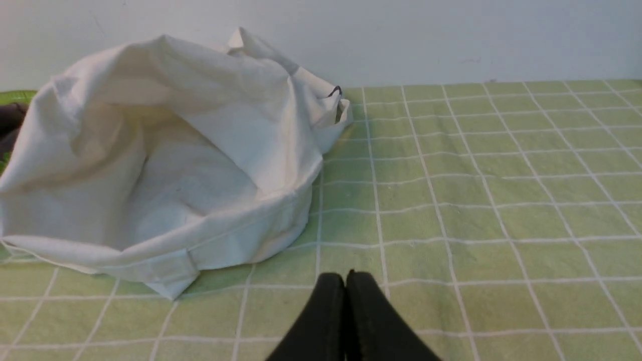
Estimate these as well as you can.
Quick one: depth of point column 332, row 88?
49.6 centimeters.

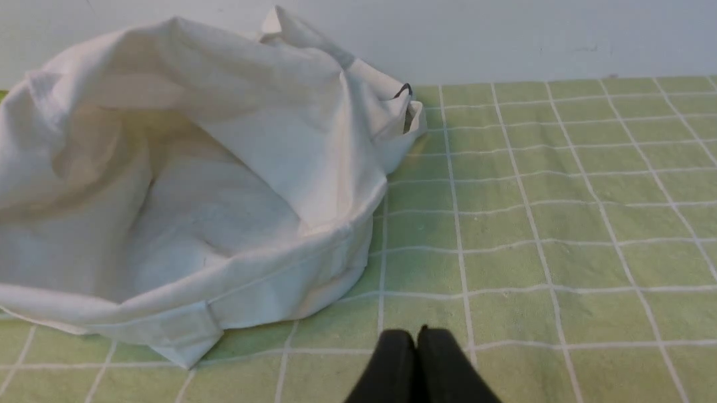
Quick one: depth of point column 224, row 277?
28.8 centimeters.

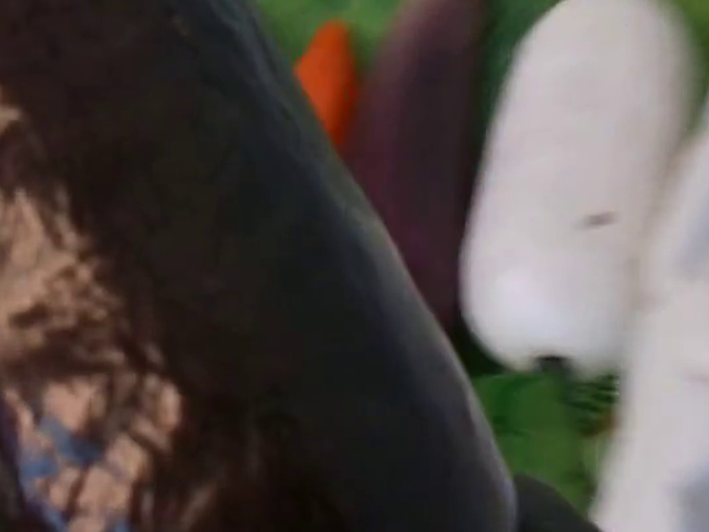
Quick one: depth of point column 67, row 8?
9.1 centimeters.

